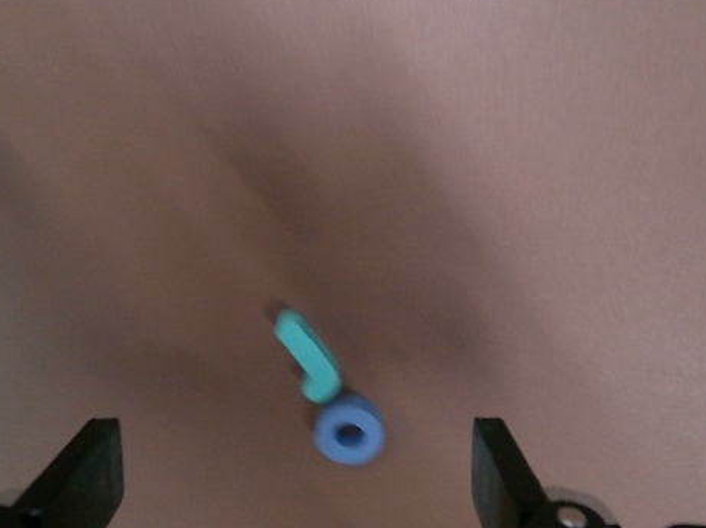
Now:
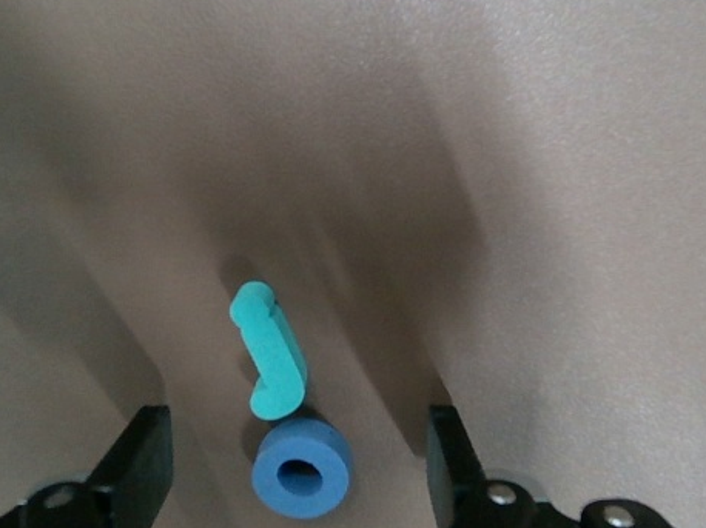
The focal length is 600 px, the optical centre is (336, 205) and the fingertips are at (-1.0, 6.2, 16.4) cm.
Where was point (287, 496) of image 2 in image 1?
[342, 449]
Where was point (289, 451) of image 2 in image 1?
[338, 419]
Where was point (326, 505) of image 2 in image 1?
[372, 452]
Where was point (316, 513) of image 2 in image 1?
[366, 458]
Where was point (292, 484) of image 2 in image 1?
[344, 440]
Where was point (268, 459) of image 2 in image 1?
[323, 426]
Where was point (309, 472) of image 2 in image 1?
[355, 431]
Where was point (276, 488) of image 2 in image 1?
[333, 444]
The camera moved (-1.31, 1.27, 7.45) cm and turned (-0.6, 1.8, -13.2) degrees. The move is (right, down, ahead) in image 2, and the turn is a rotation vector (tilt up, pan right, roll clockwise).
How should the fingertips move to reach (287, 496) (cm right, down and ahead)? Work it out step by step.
In image 1: (342, 449)
Lens distortion: small
Corrected for the turn = (342, 449) rotated by (0.6, -1.8, 13.2) degrees = (268, 435)
Parallax in y = 435 - 496 = -61 px
Pixels from centre = 435 - 205 = 230 px
Depth = (focal length * move down - pixels from centre * move ahead) / parallax = (600 * 1.27 - 230 * 7.45) / (-61) = (762 - 1713.5) / (-61) = -951.5 / (-61) = 15.6 cm
Right of the camera = (x - centre x) * depth / focal length = (287 - 336) * 15.6 / 600 = -1.3 cm
Down from the camera = (y - centre y) * depth / focal length = (496 - 205) * 15.6 / 600 = 7.6 cm
Offset = (right, down, depth) - fingertips = (-1.3, 7.6, 15.6) - (-1.0, 6.2, 16.4) = (-0.3, 1.4, -0.8) cm
Between the fingers? maybe
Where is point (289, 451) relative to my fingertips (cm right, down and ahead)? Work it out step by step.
In image 1: (338, 419)
Lens distortion: small
Corrected for the turn = (338, 419) rotated by (0.6, -1.8, 13.2) degrees = (271, 405)
Parallax in y = 405 - 451 = -46 px
Pixels from centre = 405 - 205 = 200 px
Depth = (focal length * move down - pixels from centre * move ahead) / parallax = (600 * 1.27 - 200 * 7.45) / (-46) = (762 - 1490) / (-46) = -728 / (-46) = 15.8 cm
Right of the camera = (x - centre x) * depth / focal length = (289 - 336) * 15.8 / 600 = -1.2 cm
Down from the camera = (y - centre y) * depth / focal length = (451 - 205) * 15.8 / 600 = 6.5 cm
Offset = (right, down, depth) - fingertips = (-1.2, 6.5, 15.8) - (-1.0, 6.2, 16.4) = (-0.2, 0.3, -0.6) cm
Between the fingers? yes
